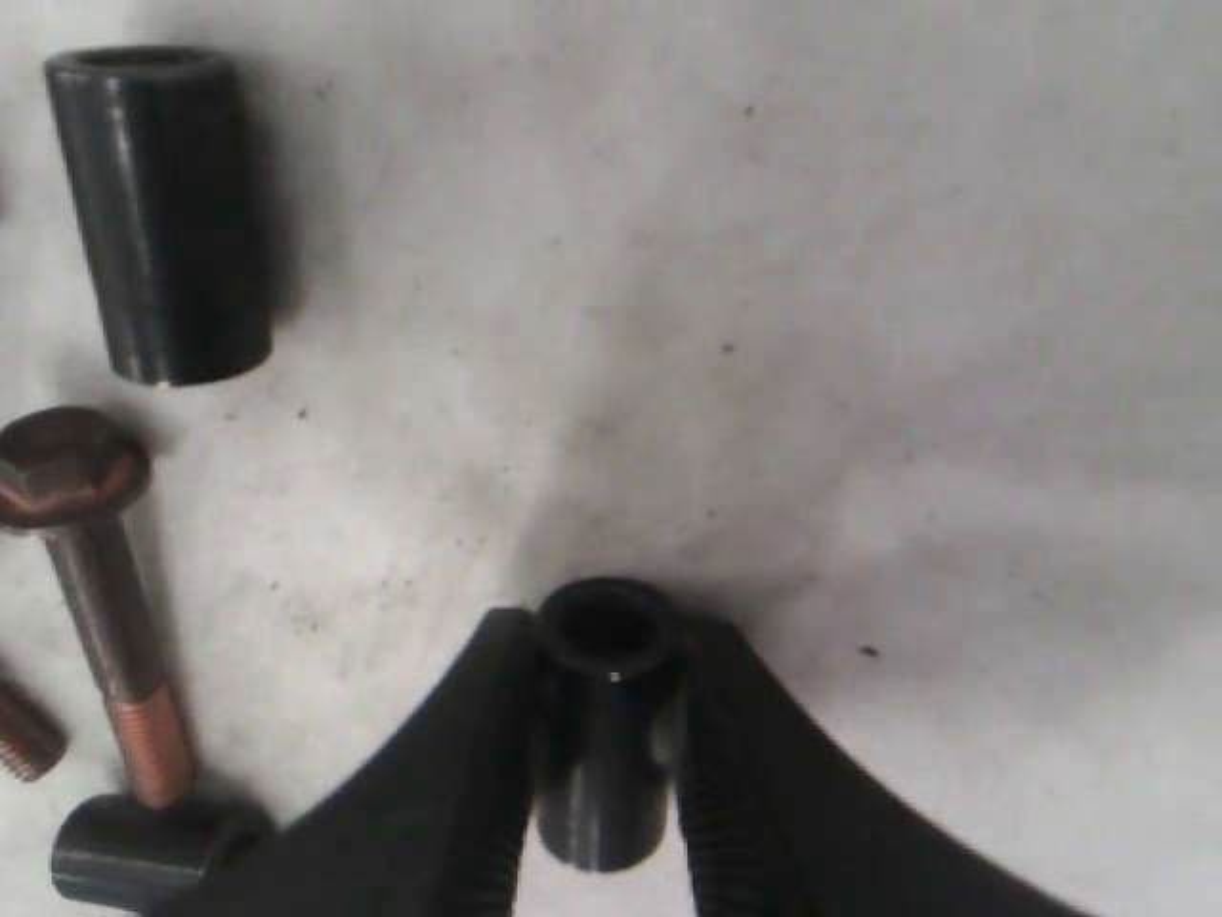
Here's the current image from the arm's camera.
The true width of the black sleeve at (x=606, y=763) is 16 mm.
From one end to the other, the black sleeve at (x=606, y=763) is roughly 37 mm.
